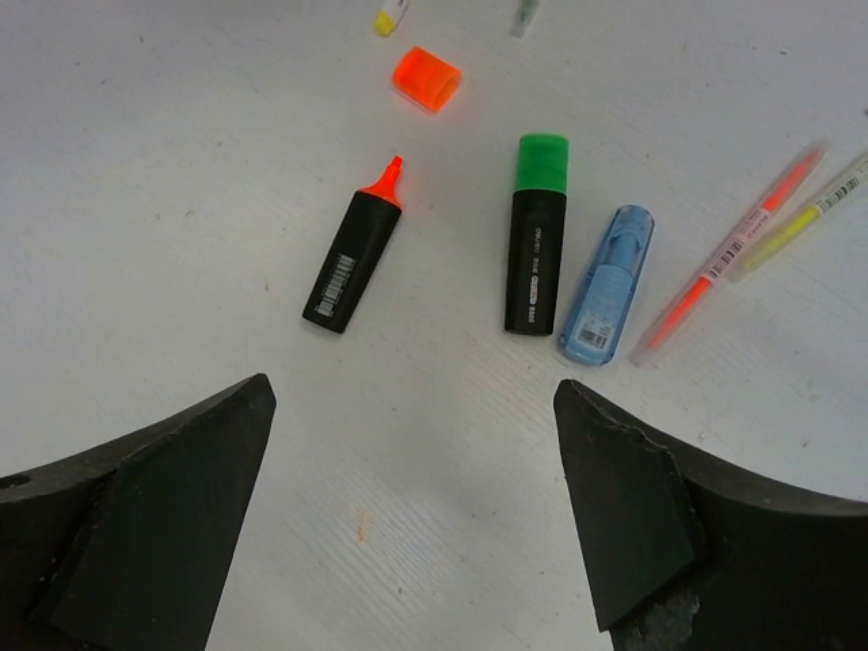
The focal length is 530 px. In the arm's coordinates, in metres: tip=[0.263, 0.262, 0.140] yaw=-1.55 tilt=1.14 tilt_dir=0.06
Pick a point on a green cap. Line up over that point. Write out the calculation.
Green cap: at (544, 152)
Where the gripper would land: (444, 426)
Offset right in the picture ≈ 0.054 m
Offset up in the picture ≈ 0.138 m
Picture right, in the arm's axes = (cos(yaw), sin(yaw)) = (cos(-1.55), sin(-1.55)) = (0.021, -1.000)
Picture up, in the arm's axes = (-sin(yaw), cos(yaw)) = (1.000, 0.021)
Move = offset right · picture right + offset up · picture up = 0.054 · (0.021, -1.000) + 0.138 · (1.000, 0.021) = (0.139, -0.051) m
Target = tip + move = (0.263, 0.262) + (0.139, -0.051) = (0.402, 0.211) m
Length of the move = √(0.139² + (-0.051)²) = 0.148 m
Lined up already (within 0.02 m)? 0.148 ≥ 0.02, so no
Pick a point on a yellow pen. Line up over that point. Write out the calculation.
Yellow pen: at (788, 229)
Where the gripper would land: (444, 426)
Offset right in the picture ≈ 0.176 m
Offset up in the picture ≈ 0.097 m
Picture right, in the arm's axes = (cos(yaw), sin(yaw)) = (cos(-1.55), sin(-1.55)) = (0.021, -1.000)
Picture up, in the arm's axes = (-sin(yaw), cos(yaw)) = (1.000, 0.021)
Move = offset right · picture right + offset up · picture up = 0.176 · (0.021, -1.000) + 0.097 · (1.000, 0.021) = (0.101, -0.174) m
Target = tip + move = (0.263, 0.262) + (0.101, -0.174) = (0.364, 0.088) m
Length of the move = √(0.101² + (-0.174)²) = 0.201 m
Lined up already (within 0.02 m)? 0.201 ≥ 0.02, so no
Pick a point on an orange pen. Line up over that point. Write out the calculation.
Orange pen: at (784, 186)
Where the gripper would land: (444, 426)
Offset right in the picture ≈ 0.178 m
Offset up in the picture ≈ 0.121 m
Picture right, in the arm's axes = (cos(yaw), sin(yaw)) = (cos(-1.55), sin(-1.55)) = (0.021, -1.000)
Picture up, in the arm's axes = (-sin(yaw), cos(yaw)) = (1.000, 0.021)
Move = offset right · picture right + offset up · picture up = 0.178 · (0.021, -1.000) + 0.121 · (1.000, 0.021) = (0.125, -0.175) m
Target = tip + move = (0.263, 0.262) + (0.125, -0.175) = (0.388, 0.087) m
Length of the move = √(0.125² + (-0.175)²) = 0.215 m
Lined up already (within 0.02 m)? 0.215 ≥ 0.02, so no
